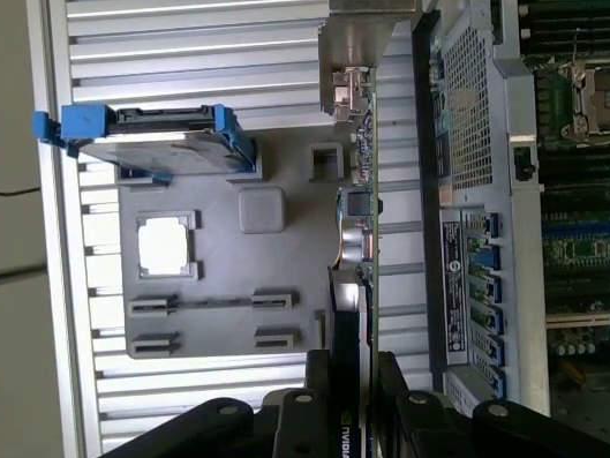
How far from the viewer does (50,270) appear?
0.43 metres

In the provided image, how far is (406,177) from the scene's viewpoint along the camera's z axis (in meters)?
0.42

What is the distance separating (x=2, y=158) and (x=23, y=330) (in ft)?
1.59

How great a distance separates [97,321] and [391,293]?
0.917ft

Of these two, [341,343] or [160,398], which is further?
[160,398]

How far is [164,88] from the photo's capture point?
43.0 cm

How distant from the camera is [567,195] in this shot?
400mm

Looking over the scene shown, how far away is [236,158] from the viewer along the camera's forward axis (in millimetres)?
352

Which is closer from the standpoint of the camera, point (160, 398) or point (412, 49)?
point (412, 49)

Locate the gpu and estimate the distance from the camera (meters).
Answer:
[359,233], 0.158 meters

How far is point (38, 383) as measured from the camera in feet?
4.31

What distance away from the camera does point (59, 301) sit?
0.43 meters

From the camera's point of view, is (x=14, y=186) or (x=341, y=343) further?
(x=14, y=186)

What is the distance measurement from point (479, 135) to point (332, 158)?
5.15 inches

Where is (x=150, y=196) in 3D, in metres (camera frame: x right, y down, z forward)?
(-0.142, -0.030, 0.423)

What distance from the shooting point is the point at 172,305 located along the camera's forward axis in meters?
0.42

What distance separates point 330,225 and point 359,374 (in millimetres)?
279

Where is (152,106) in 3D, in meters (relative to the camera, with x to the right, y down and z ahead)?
(-0.143, -0.115, 0.430)
